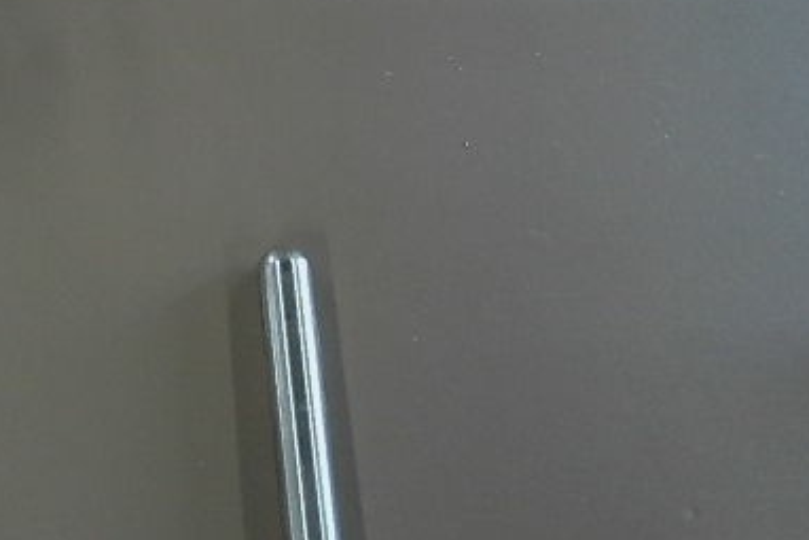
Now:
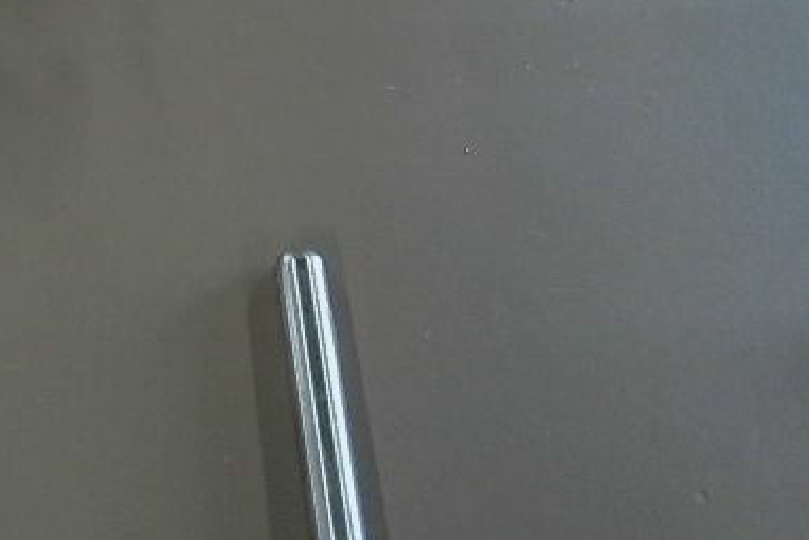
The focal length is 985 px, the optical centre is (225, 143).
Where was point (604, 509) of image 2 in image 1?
[589, 522]
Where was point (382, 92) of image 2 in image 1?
[379, 79]
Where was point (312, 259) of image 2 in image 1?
[297, 261]
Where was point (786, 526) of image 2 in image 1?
out of view
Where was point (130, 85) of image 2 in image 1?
[112, 68]
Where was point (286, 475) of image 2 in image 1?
[264, 481]
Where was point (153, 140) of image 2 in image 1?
[135, 127]
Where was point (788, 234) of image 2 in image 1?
[801, 239]
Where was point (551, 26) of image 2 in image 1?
[563, 10]
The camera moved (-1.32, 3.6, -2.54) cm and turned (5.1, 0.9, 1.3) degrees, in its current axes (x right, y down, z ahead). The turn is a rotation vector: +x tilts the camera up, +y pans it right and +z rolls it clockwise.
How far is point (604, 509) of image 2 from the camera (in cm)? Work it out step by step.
Match in image 1: (589, 522)
Lens distortion: small
With the camera's turn undone = (589, 522) rotated by (-5.1, -0.9, -1.3) degrees = (595, 615)
Shift in y = 615 - 509 = 106 px
Pixels from centre = 615 - 143 = 472 px
Depth = (focal length * move down - pixels from centre * move ahead) / shift = (985 * 3.6 - 472 * (-2.54)) / 106 = (3546 - (-1198.88)) / 106 = 4744.88 / 106 = 44.8 cm
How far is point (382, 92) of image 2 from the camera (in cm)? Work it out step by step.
Match in image 1: (379, 79)
Lens distortion: small
With the camera's turn undone = (379, 79) rotated by (-5.1, -0.9, -1.3) degrees = (362, 164)
Shift in y = 164 - 92 = 72 px
Pixels from centre = 164 - 143 = 21 px
Depth = (focal length * move down - pixels from centre * move ahead) / shift = (985 * 3.6 - 21 * (-2.54)) / 72 = (3546 - (-53.34)) / 72 = 3599.34 / 72 = 50.0 cm
